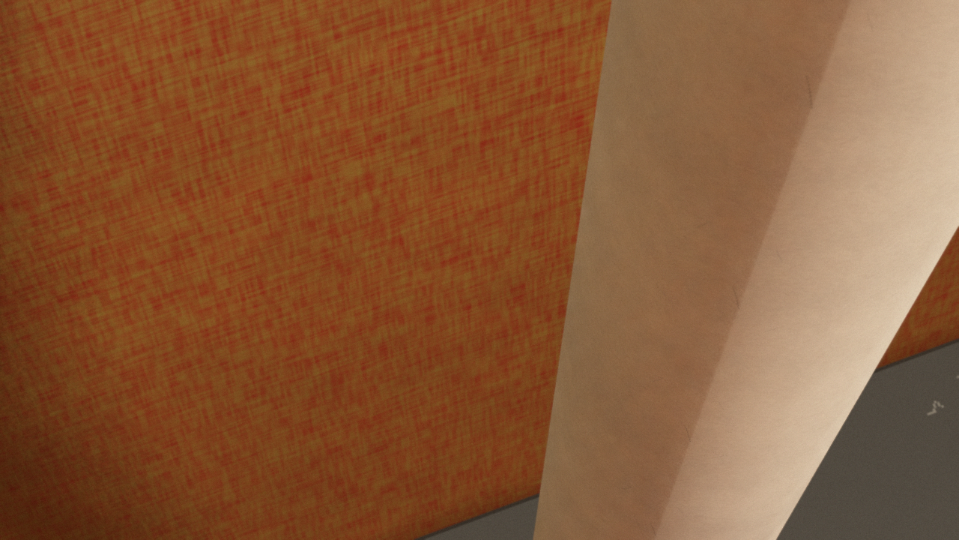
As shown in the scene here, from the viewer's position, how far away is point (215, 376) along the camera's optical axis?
1015mm

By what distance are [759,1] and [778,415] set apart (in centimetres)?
12.5

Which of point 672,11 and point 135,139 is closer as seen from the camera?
point 672,11

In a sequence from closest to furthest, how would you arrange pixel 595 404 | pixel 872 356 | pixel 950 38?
pixel 950 38
pixel 872 356
pixel 595 404

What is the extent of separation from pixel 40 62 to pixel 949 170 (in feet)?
1.830

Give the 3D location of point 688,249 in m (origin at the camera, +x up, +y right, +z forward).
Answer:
(0.002, 0.023, 0.285)

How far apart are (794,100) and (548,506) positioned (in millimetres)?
242

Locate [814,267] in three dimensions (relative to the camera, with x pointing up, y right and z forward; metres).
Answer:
(0.000, 0.036, 0.279)

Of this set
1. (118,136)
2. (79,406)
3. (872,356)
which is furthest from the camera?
(79,406)

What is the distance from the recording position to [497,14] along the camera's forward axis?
2.812 feet

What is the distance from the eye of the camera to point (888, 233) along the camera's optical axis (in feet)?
0.889

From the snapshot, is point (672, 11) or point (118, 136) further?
point (118, 136)

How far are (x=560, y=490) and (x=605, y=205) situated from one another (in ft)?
0.469

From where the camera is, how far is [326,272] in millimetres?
973

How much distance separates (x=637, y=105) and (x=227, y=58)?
0.564 m

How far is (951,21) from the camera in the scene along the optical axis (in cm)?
21.4

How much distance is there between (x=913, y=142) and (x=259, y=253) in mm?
708

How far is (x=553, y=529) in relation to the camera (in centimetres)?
47.0

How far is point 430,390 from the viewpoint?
43.43 inches

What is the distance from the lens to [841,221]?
0.264 m

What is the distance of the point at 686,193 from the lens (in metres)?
0.271

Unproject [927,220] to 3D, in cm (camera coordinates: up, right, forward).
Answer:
(0.5, 4.7, 27.2)
